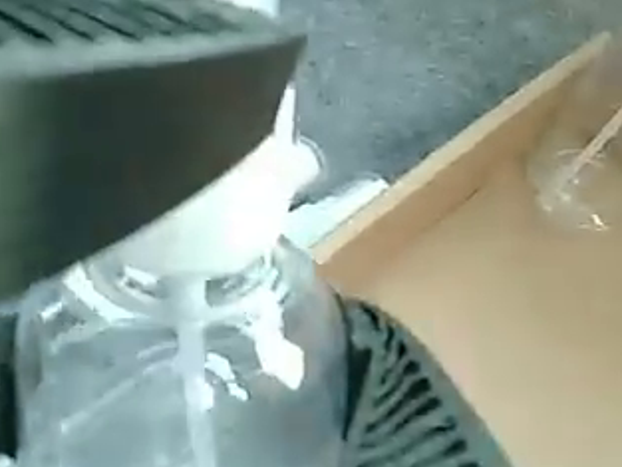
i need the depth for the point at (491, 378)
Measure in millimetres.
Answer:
~282 millimetres
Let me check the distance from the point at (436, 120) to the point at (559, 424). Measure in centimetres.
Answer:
~12.0 centimetres
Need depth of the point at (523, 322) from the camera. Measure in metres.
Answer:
~0.296 metres
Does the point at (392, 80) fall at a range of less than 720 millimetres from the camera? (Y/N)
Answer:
Y
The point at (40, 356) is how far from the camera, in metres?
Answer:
~0.111 metres
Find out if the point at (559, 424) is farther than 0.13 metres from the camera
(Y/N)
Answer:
Y
